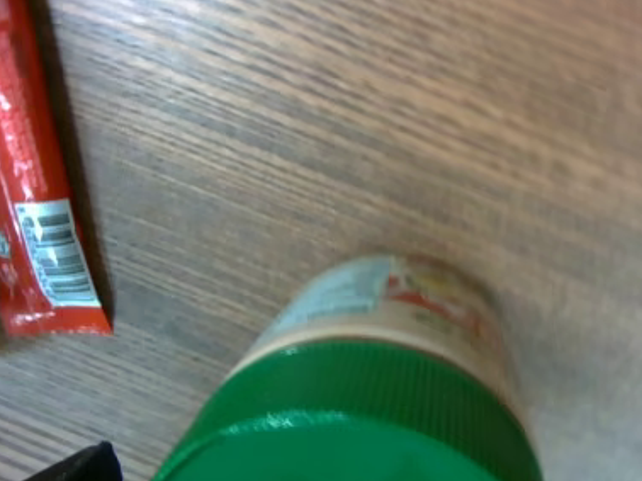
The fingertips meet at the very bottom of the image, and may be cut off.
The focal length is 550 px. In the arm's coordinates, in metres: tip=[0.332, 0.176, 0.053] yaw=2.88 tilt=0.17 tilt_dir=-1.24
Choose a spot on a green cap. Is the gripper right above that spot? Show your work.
Green cap: pixel (349, 471)
Where the gripper would land: (382, 476)
Gap right in the picture ≈ -0.003 m
Gap up in the picture ≈ 0.015 m
Picture right, in the arm's axes = (cos(yaw), sin(yaw)) = (cos(2.88), sin(2.88)) = (-0.966, 0.259)
Picture up, in the arm's axes = (-sin(yaw), cos(yaw)) = (-0.259, -0.966)
Move = gap right · picture right + gap up · picture up = -0.003 · (-0.966, 0.259) + 0.015 · (-0.259, -0.966) = (-0.001, -0.015) m
Goal = tip + move = (0.332, 0.176) + (-0.001, -0.015) = (0.331, 0.161) m
Length of the move = √((-0.001)² + (-0.015)²) = 0.015 m
Lined up (within 0.02 m)? 0.015 < 0.02, so yes
